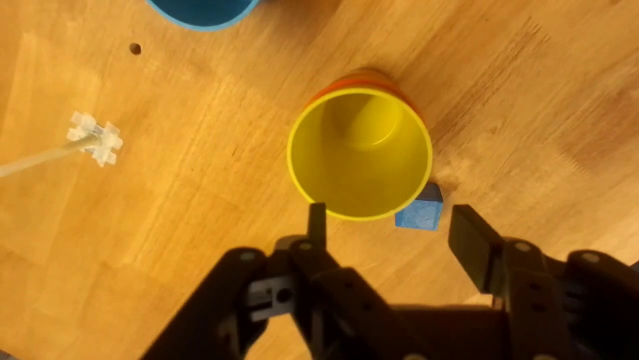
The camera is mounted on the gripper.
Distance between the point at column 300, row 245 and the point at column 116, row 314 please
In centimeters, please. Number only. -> 43.5
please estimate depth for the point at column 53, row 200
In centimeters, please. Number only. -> 38.0
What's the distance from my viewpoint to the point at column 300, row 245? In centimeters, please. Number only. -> 12.3
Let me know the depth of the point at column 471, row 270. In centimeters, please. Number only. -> 14.5
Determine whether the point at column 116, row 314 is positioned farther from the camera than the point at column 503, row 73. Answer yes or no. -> Yes
